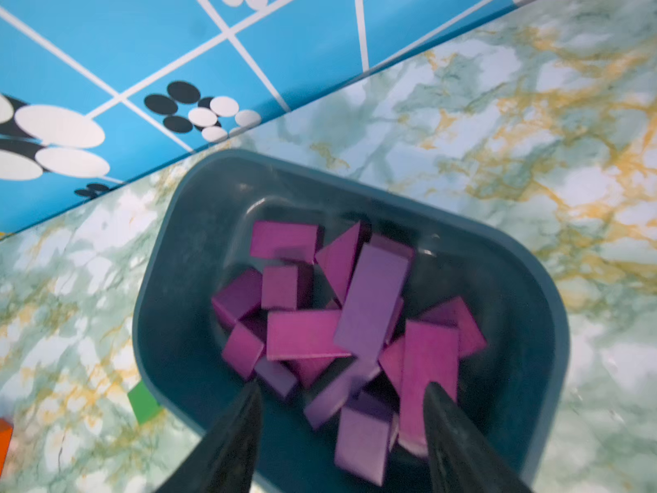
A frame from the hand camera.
**Which one is closer to the lens, the purple brick located at (x=380, y=271) or the purple bar located at (x=271, y=370), in this image? Reply in plain English.**
The purple brick is closer to the camera.

**Does the purple brick located at (x=380, y=271) surpass 13 millimeters in width?**
Yes

**what depth is the purple cube located at (x=238, y=300) at
(Unit: mm) Reply in plain English.**
It's roughly 217 millimeters from the lens.

**I want to know how far the purple cube located at (x=238, y=300) is from the purple brick located at (x=380, y=271). (Unit: mm) Reply in plain English.**
The distance is about 120 millimeters.

